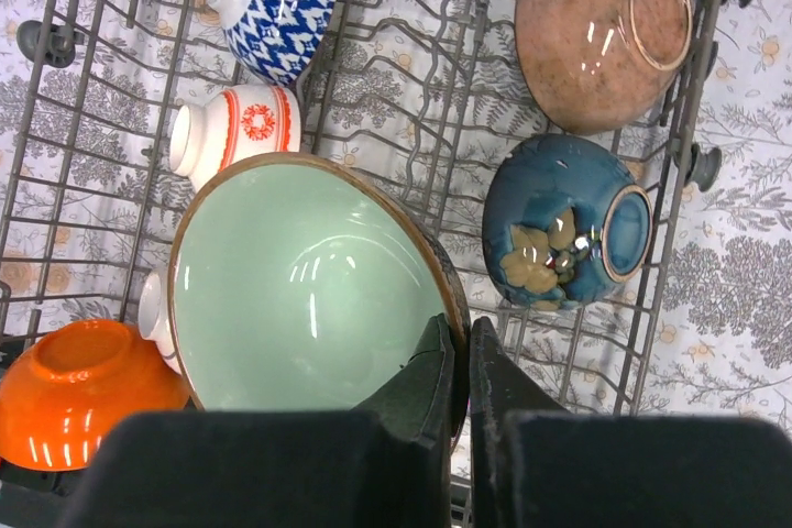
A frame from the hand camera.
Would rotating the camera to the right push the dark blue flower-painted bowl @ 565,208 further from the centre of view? No.
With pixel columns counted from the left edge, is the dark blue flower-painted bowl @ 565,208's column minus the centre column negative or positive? Positive.
